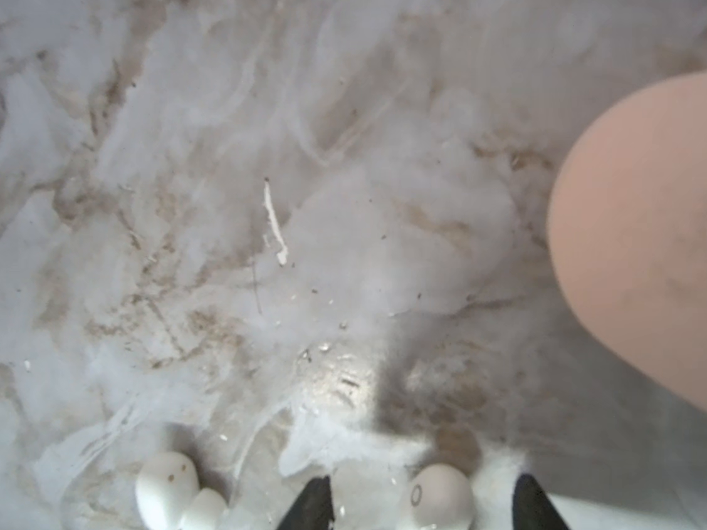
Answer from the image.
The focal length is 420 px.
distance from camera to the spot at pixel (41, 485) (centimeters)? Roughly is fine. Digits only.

18

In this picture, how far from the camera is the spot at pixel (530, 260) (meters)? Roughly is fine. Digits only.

0.08

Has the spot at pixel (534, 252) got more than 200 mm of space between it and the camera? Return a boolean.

False

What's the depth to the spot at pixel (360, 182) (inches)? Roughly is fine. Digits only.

4

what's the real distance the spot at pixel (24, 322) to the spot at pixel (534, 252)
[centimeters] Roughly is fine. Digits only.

16

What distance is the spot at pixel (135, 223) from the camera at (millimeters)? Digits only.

125

